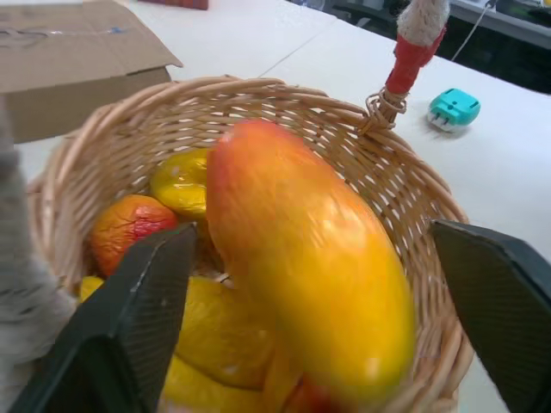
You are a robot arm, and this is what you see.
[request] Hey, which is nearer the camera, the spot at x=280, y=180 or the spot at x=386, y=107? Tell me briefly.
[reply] The spot at x=280, y=180 is closer to the camera.
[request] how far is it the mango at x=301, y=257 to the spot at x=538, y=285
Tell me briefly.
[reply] Around 2.1 inches, point to point.
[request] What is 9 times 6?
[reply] 9 times 6 is 54.
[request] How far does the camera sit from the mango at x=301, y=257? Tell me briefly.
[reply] About 3.8 inches.
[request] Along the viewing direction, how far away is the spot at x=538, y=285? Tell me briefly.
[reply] The spot at x=538, y=285 sits about 2.4 inches away.
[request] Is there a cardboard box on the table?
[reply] Yes, there is a cardboard box on the table.
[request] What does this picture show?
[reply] A gripper holds a yellow and orange mango-like fruit over a wicker basket with more fruit in it, on a white table with a cardboard box nearby.
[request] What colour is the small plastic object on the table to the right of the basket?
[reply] Teal and white.
